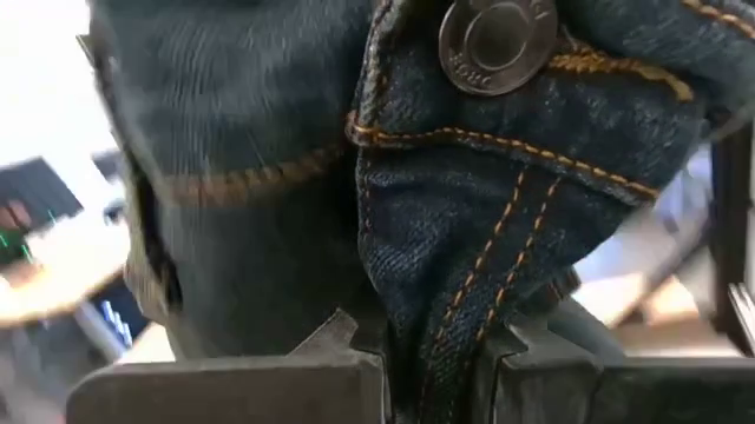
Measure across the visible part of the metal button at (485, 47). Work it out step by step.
Physical span ≈ 2.1 cm
Edges: (439, 47), (552, 47)
Span in pixels = 552 − 439 = 113 px
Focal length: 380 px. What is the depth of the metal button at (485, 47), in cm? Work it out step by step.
Distance from the camera = focal length × physical span / span in pixels = 380 × 2.1 / 113 = 7.1 cm
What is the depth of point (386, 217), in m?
0.078
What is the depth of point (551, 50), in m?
0.069
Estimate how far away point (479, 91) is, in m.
0.072
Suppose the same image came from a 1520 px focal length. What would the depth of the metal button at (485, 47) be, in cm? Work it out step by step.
Distance from the camera = focal length × physical span / span in pixels = 1520 × 2.1 / 113 = 28.2 cm
